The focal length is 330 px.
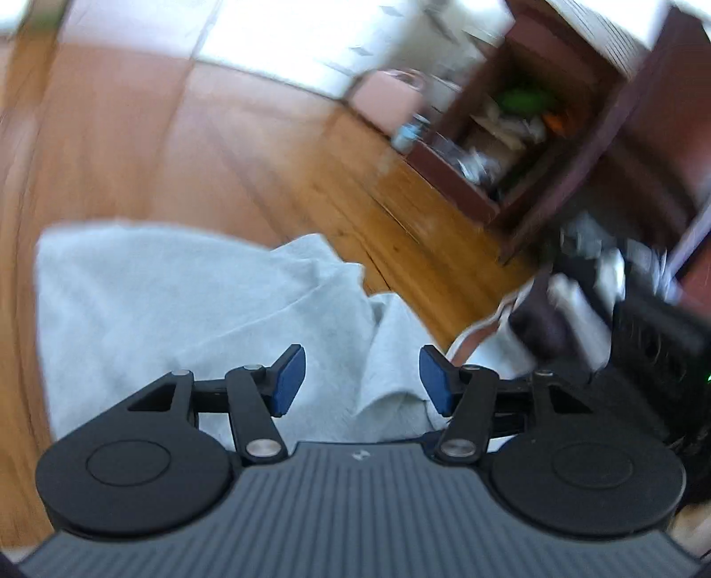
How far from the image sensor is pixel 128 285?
0.21 meters

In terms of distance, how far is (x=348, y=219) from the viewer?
0.49m

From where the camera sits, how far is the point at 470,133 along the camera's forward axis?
105.7cm

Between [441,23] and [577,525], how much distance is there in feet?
5.24

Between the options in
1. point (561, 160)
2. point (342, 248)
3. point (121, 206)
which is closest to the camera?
point (121, 206)

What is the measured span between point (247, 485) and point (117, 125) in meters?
0.47

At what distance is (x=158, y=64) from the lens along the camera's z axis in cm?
50.9

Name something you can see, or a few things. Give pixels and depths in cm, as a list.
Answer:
- pink box [387, 98]: 109.9 cm
- light grey garment [199, 303]: 23.9 cm
- wooden floor [133, 155]: 30.3 cm
- dark wooden cabinet [511, 133]: 95.2 cm

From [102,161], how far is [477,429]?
0.40 meters

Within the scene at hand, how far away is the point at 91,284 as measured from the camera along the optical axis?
0.19 m

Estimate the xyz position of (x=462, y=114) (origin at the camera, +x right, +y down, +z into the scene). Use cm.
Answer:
(34.1, -56.6, 95.9)

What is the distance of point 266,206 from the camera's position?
15.39 inches

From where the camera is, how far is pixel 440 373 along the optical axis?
0.360 ft

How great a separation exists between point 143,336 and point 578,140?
109.8cm

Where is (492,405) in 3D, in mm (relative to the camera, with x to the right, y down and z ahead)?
(36, 32, 81)

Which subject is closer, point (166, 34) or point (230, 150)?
point (230, 150)

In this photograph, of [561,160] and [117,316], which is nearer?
[117,316]

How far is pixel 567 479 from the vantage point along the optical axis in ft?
0.15
